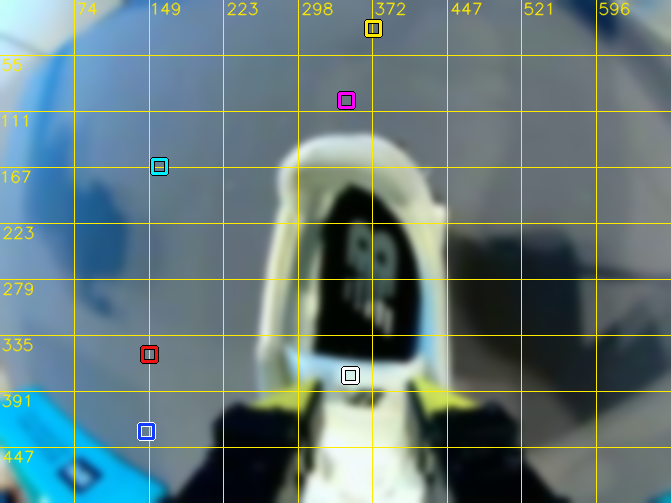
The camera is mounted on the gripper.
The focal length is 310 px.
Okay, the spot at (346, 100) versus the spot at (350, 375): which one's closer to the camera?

The spot at (350, 375).

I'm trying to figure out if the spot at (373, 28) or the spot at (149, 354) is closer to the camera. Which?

The spot at (373, 28).

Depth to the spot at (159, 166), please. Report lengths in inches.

9.2 inches.

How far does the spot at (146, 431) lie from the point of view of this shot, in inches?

9.6 inches.

